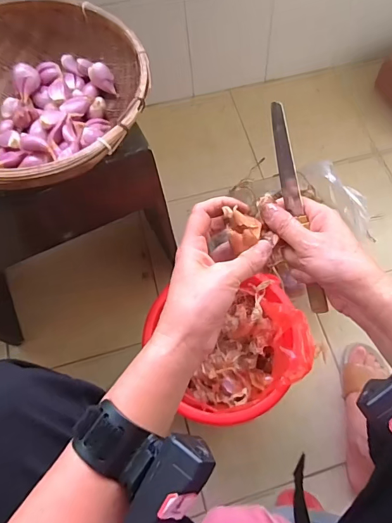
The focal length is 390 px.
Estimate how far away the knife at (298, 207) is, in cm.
35.8
